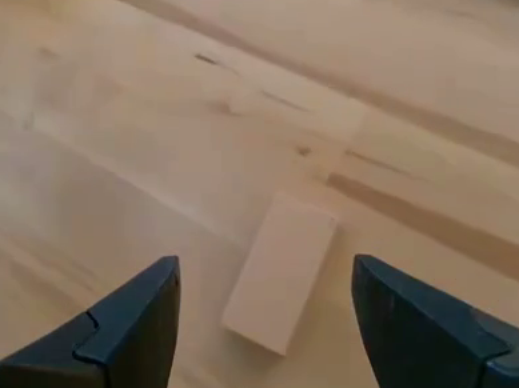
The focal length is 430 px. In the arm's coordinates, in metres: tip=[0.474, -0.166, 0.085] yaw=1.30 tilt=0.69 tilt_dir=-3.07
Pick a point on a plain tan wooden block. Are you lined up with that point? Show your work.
Plain tan wooden block: pixel (279, 276)
Where the gripper would land if lowered vertically: (302, 293)
Gap right in the picture ≈ -0.009 m
Gap up in the picture ≈ 0.007 m
Picture right, in the arm's axes = (cos(yaw), sin(yaw)) = (cos(1.30), sin(1.30)) = (0.267, 0.964)
Picture up, in the arm's axes = (-sin(yaw), cos(yaw)) = (-0.964, 0.267)
Move = gap right × picture right + gap up × picture up = -0.009 × (0.267, 0.964) + 0.007 × (-0.964, 0.267) = (-0.009, -0.007) m
New position = tip + move = (0.474, -0.166) + (-0.009, -0.007) = (0.465, -0.173) m
Length of the move = √((-0.009)² + (-0.007)²) = 0.011 m
Lined up (within 0.02 m)? 0.011 < 0.02, so yes
